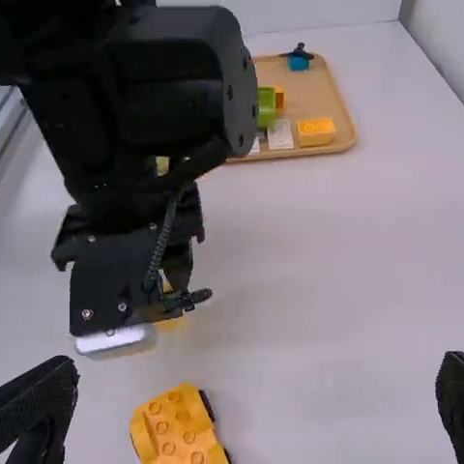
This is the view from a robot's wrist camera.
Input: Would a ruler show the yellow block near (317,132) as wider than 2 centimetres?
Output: Yes
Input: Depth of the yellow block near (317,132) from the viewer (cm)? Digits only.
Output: 49.6
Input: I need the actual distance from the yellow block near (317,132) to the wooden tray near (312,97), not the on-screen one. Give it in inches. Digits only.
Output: 4.9
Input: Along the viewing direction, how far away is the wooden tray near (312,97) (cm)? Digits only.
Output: 59.0
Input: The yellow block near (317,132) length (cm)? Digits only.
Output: 5.1
